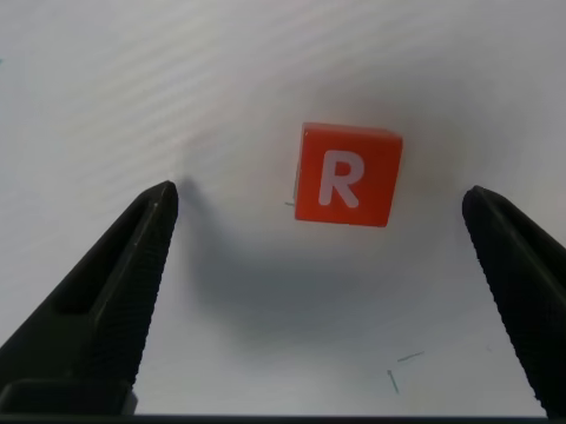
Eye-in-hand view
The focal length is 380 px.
Operator: Can you tell how far the spot at pixel (x=53, y=259) is from the camera?
a. 5.6 inches
b. 20.1 inches
c. 8.6 inches
d. 13.2 inches
Robot: a
Operator: Work out how far the spot at pixel (x=35, y=383) is from the white desk at (x=59, y=94).
a. 1.8 inches
b. 3.7 inches
Robot: b
Operator: Find the distance between the white desk at (x=59, y=94) and the camera.
a. 4.8 inches
b. 1.2 inches
c. 2.4 inches
d. 9.5 inches
Robot: a
Operator: What's the camera's distance to the spot at pixel (x=92, y=47)?
a. 10.5 inches
b. 3.0 inches
c. 7.0 inches
d. 4.6 inches
Robot: d
Operator: Measure the straight-line distance from the spot at pixel (x=118, y=190) to the spot at pixel (x=85, y=323).
a. 2.7 inches
b. 1.4 inches
c. 10.8 inches
d. 5.4 inches
Robot: a
Operator: how far is the spot at pixel (x=116, y=316) from the spot at pixel (x=53, y=259) in real life
a. 1.5 inches
b. 3.2 inches
Robot: b
Operator: Is the spot at pixel (x=35, y=383) less than 1 inch away from where the picture was taken?
a. Yes
b. No
Robot: b
